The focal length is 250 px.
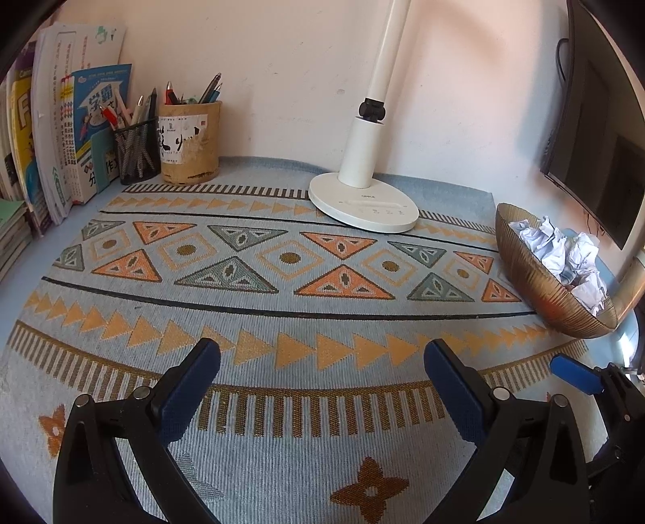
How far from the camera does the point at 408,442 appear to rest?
0.116 meters

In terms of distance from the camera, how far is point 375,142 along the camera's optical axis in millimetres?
299

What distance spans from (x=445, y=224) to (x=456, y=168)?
0.502 ft

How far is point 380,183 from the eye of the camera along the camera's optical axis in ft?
1.229

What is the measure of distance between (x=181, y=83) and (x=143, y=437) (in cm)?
45.0

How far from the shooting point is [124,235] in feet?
0.677

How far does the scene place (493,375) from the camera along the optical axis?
158mm

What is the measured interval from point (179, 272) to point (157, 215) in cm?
11.5

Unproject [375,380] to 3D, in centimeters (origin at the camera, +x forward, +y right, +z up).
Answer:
(14.8, 3.6, -7.3)

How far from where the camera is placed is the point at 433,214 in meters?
0.372

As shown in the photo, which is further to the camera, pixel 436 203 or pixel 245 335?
pixel 436 203

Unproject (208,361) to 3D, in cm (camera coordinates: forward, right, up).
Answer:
(9.4, -4.8, -4.0)

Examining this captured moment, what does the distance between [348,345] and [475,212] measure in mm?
424

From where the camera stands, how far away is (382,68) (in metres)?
0.235

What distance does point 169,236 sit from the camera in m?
0.219

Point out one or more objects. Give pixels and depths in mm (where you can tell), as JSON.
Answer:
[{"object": "black mesh pen holder", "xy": [137, 149]}, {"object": "tan pen cup", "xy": [190, 141], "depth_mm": 266}, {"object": "dark monitor", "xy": [597, 145]}, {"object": "white desk lamp", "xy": [363, 202], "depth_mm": 309}]

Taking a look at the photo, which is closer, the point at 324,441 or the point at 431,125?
the point at 324,441
